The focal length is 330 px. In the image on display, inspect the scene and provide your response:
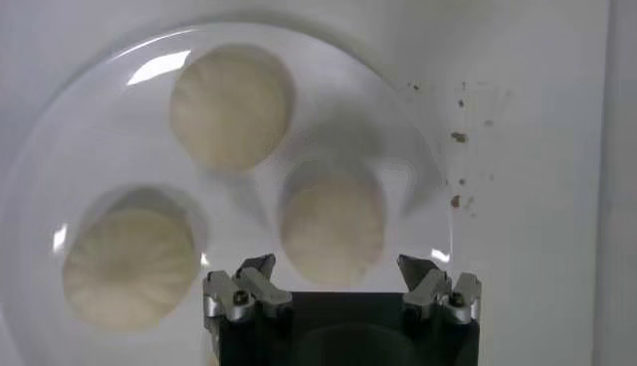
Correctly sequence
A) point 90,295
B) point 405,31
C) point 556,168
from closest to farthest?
point 90,295 → point 405,31 → point 556,168

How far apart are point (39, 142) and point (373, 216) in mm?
240

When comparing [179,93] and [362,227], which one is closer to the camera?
[179,93]

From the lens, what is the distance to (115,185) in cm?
23.5

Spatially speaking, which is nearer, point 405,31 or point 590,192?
point 405,31

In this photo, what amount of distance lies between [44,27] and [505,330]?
0.446 meters

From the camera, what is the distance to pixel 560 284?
30.3 cm

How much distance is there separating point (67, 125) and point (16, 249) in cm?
8.9

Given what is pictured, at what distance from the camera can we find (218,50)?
9.09 inches

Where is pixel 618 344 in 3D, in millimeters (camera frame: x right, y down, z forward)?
(280, 151, 306)

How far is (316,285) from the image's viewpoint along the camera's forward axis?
0.262 m

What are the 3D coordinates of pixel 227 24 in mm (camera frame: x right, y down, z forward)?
(-66, -112, 227)

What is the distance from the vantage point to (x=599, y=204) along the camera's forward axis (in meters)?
0.304

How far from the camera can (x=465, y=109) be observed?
281mm

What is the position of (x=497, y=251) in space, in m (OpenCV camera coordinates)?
(0.158, 0.060, 0.292)

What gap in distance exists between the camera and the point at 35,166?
21.3 centimetres

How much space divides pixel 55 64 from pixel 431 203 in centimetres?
30.3

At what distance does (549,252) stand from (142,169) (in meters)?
0.356

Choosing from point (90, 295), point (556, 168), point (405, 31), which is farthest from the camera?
point (556, 168)

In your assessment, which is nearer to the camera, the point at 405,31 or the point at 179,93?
the point at 179,93

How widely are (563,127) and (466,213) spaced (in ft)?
0.402

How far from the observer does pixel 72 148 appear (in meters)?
0.220

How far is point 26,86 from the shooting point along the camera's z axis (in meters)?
0.230
